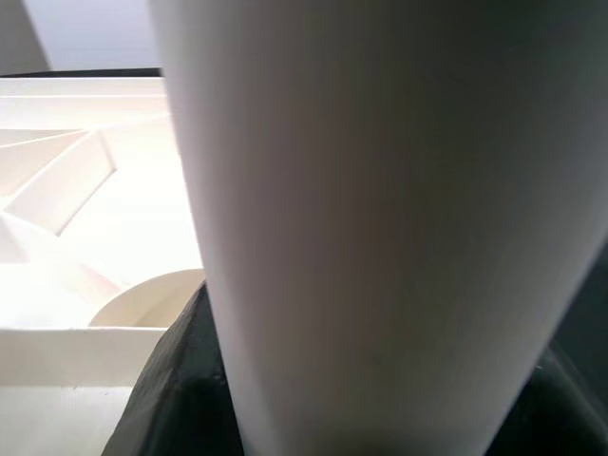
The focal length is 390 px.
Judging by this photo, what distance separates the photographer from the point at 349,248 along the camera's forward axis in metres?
0.05

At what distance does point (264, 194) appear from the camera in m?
0.05

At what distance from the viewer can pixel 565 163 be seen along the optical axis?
46mm

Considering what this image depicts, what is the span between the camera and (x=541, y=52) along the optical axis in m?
0.04

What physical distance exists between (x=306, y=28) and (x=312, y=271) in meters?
0.03

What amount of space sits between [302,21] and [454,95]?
0.02m

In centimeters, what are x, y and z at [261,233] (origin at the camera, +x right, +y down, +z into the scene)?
(-0.6, 0.1, 5.2)

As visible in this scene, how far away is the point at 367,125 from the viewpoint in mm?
42

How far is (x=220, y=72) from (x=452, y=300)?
4.2 centimetres

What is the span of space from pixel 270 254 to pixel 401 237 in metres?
0.02

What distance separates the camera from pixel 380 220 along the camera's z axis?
4.7 cm

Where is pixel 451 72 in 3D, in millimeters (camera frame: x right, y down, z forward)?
(16, -16, 40)

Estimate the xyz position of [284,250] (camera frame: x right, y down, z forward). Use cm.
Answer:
(-0.3, 0.4, 5.2)

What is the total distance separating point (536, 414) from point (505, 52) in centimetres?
5.5

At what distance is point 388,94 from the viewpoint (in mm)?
41

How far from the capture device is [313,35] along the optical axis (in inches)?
1.56

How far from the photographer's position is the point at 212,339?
0.209 feet

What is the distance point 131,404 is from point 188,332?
0.044 ft
